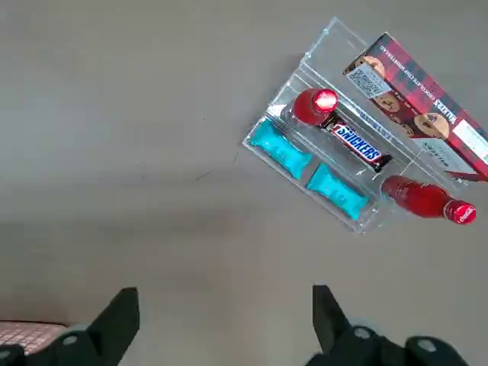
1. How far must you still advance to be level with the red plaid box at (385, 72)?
About 22.6 cm along the axis.
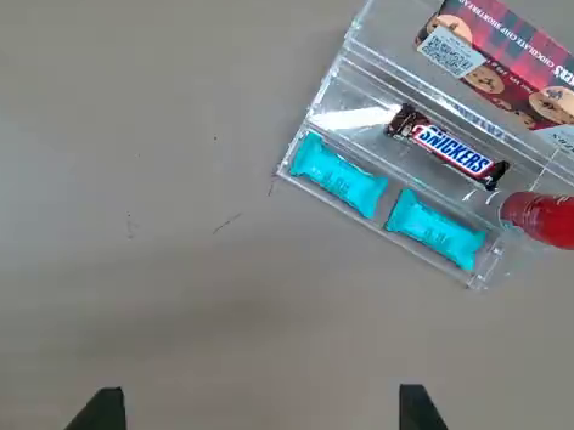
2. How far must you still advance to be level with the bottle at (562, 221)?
About 28.1 cm along the axis.
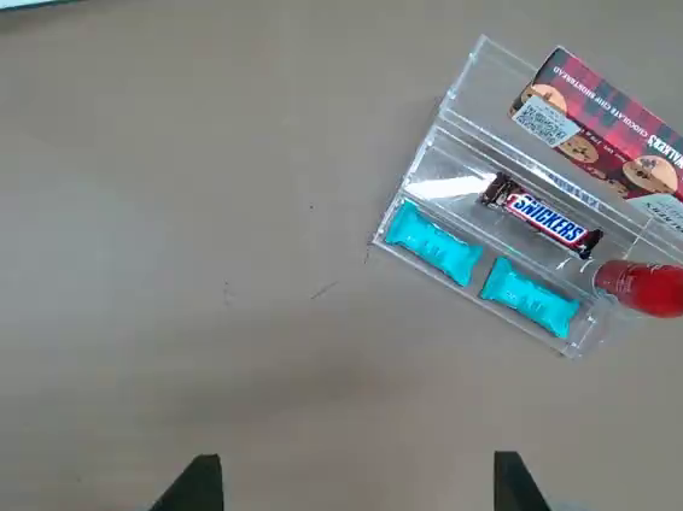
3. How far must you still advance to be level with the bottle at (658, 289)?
About 27.9 cm along the axis.
